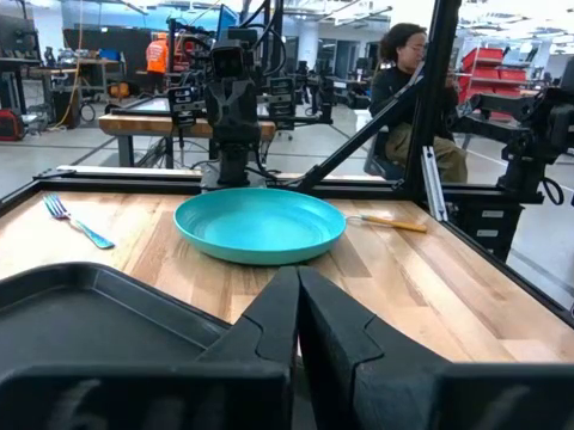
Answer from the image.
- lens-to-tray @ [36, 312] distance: 36.9 cm
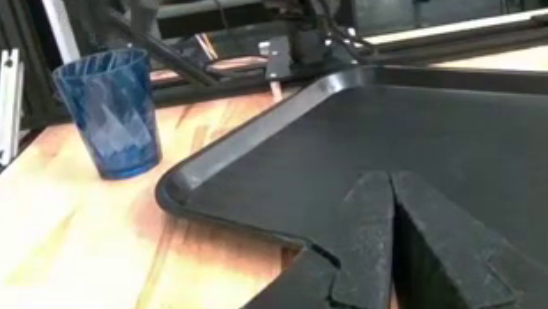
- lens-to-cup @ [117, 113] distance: 56.5 cm
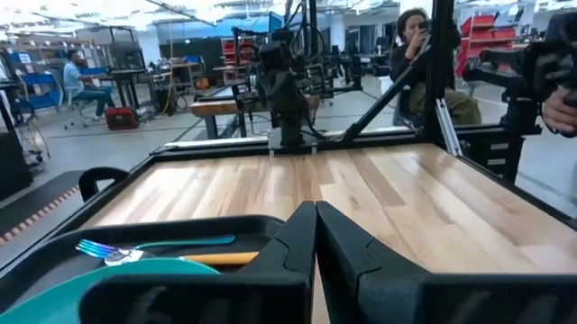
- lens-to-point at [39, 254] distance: 38.4 cm
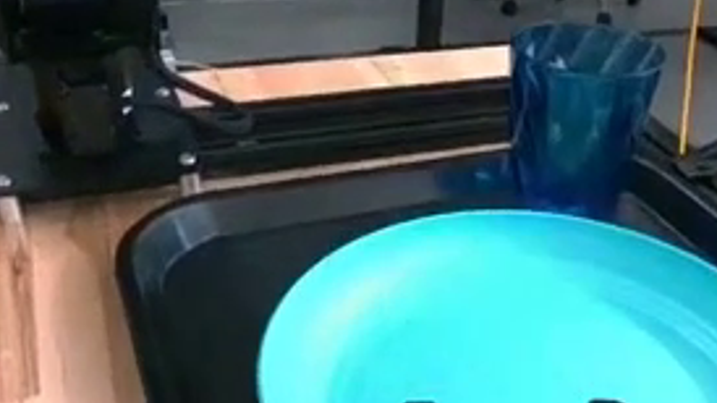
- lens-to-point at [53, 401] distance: 39.4 cm
